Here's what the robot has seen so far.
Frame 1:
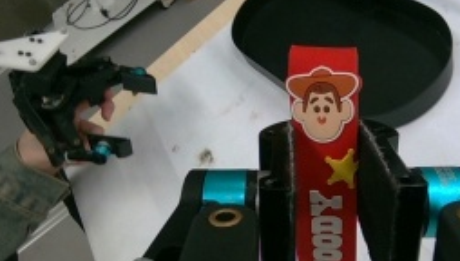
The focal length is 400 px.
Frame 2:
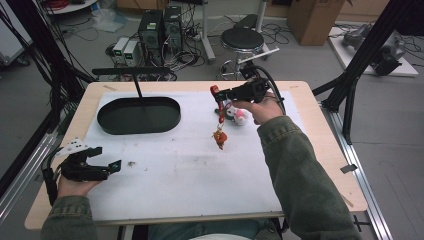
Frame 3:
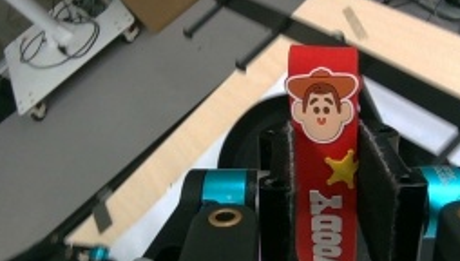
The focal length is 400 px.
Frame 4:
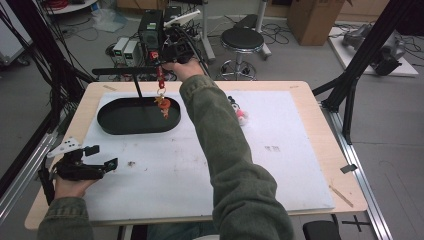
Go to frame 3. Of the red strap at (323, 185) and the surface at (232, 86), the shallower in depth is the red strap at (323, 185).
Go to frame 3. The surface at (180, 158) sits 51.5 centimetres from the camera.
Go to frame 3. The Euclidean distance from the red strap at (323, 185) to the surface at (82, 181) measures 153.9 centimetres.
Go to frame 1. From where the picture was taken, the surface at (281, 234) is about 7.7 centimetres away.
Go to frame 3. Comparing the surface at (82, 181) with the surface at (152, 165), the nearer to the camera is the surface at (152, 165).
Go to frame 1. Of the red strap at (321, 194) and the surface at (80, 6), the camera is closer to the red strap at (321, 194).
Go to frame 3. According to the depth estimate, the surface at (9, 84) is 204.0 centimetres from the camera.
